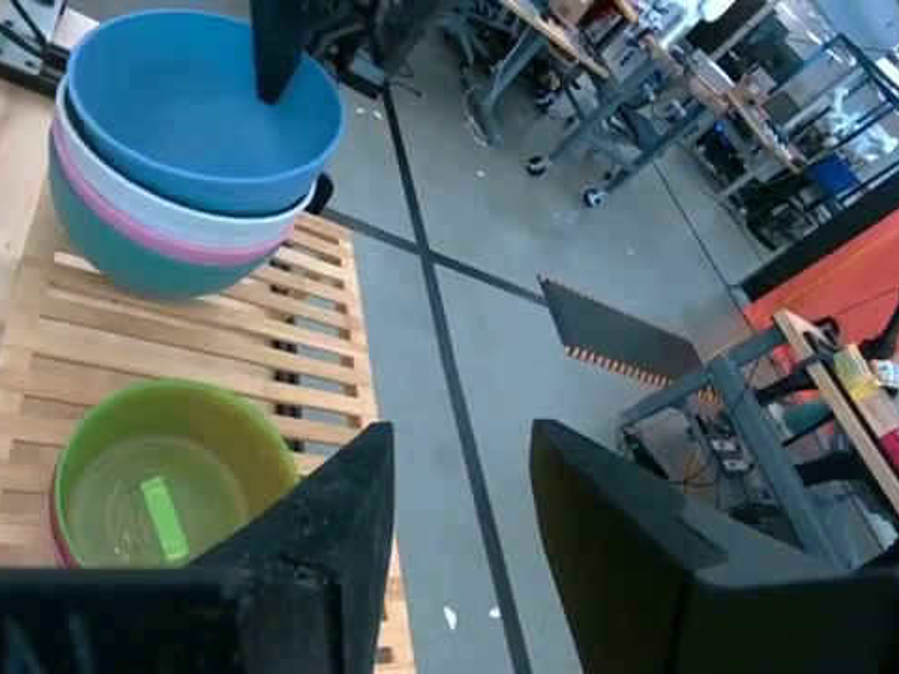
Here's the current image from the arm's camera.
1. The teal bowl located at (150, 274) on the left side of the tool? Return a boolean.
true
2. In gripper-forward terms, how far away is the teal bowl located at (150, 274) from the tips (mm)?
246 millimetres
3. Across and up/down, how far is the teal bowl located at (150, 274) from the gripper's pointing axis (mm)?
157 millimetres left, then 31 millimetres down
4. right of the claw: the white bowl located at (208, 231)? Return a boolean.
false
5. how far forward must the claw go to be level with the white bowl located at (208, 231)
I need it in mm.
227 millimetres
